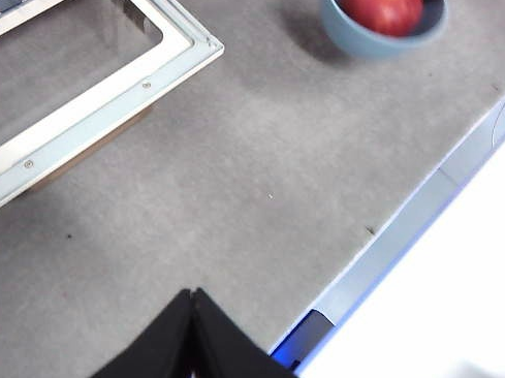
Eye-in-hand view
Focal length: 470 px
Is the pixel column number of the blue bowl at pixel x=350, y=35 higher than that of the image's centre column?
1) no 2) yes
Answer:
2) yes
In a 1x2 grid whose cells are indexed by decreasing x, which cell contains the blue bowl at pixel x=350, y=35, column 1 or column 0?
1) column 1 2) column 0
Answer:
2) column 0
